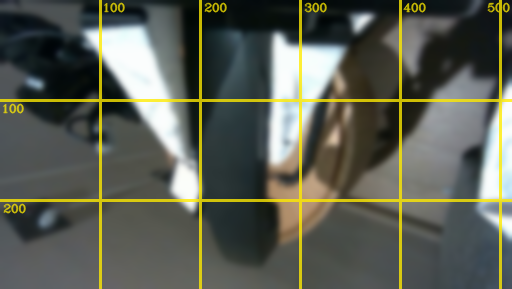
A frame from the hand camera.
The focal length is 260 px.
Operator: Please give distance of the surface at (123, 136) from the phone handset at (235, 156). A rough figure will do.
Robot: Looks like 44 inches.
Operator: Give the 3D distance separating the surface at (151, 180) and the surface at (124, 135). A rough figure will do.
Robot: approx 12 inches
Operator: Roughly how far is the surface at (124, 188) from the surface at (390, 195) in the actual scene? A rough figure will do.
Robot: 33 inches
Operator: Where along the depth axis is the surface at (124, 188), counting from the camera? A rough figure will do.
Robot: Roughly 33 inches.
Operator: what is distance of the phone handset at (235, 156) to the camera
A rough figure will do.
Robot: Maybe 4 inches.
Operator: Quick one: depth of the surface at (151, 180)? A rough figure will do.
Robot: Depth: 36 inches.
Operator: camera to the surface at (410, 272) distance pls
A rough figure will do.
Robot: The camera is 22 inches from the surface at (410, 272).
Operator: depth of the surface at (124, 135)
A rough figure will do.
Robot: About 43 inches.
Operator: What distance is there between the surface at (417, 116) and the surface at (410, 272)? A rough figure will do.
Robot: I'd say 18 inches.
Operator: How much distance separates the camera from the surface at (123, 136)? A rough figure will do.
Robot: It's roughly 43 inches from the lens.
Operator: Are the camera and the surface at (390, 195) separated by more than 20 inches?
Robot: Yep
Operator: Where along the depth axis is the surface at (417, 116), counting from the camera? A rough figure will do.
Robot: 31 inches or so.
